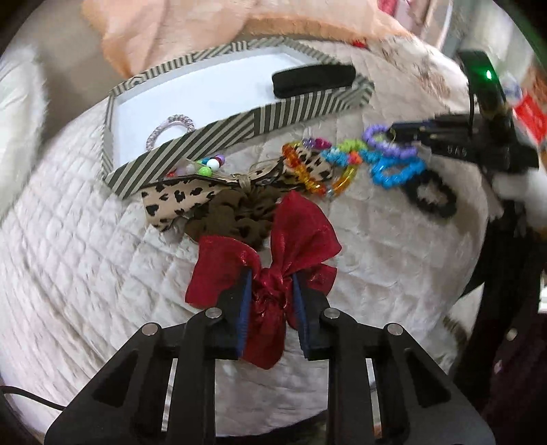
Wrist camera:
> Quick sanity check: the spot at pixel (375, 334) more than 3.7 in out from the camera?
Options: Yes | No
No
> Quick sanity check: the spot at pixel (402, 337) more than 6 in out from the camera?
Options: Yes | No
No
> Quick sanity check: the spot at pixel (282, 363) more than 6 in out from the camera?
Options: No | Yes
No
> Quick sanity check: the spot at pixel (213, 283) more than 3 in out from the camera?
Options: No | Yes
Yes
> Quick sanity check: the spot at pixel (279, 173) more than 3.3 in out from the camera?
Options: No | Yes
Yes
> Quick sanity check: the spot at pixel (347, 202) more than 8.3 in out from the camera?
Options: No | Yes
No
